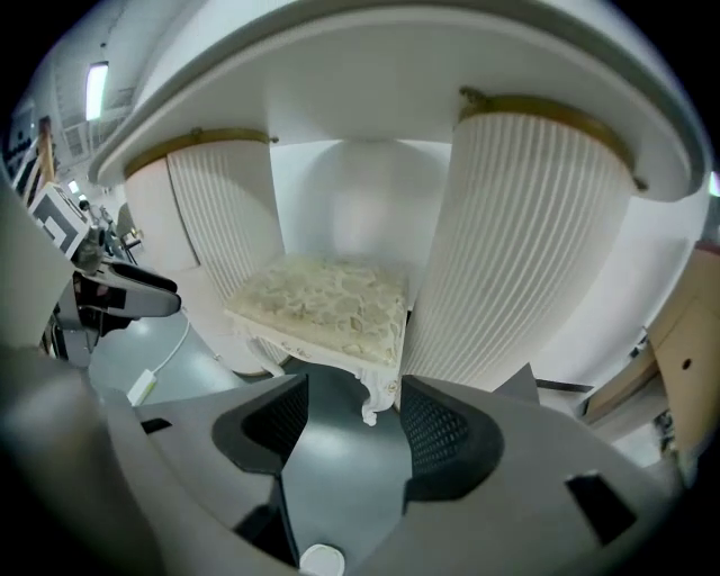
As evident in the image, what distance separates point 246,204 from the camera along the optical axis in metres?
0.31

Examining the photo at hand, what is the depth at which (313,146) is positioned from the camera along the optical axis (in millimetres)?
438

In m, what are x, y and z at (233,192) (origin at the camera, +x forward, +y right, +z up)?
(0.274, -0.253, 0.204)

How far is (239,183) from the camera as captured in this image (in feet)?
0.91

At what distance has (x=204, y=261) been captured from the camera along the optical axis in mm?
287

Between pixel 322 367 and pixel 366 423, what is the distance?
22.9cm

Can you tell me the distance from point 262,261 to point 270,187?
0.610 feet

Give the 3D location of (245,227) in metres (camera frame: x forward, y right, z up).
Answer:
(0.325, -0.246, 0.143)

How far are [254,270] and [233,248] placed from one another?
74 mm

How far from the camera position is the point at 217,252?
0.30 meters

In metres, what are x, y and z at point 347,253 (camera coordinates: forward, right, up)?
(0.709, -0.043, 0.164)

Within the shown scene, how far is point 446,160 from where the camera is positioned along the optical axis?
1.254 ft

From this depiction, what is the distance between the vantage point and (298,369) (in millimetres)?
546

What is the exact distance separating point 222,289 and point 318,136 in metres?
0.45

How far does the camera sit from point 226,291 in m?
0.35

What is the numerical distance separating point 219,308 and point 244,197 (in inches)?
10.82

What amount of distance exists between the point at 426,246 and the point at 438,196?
0.583 ft

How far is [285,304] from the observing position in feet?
0.92
